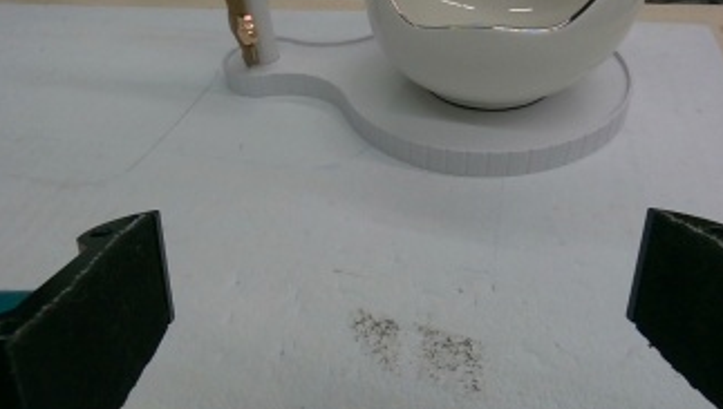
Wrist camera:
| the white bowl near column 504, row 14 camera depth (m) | 0.292 |
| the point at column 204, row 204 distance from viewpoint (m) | 0.248 |
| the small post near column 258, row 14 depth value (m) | 0.301 |
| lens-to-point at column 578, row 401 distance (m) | 0.162 |
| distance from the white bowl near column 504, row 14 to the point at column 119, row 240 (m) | 0.276 |
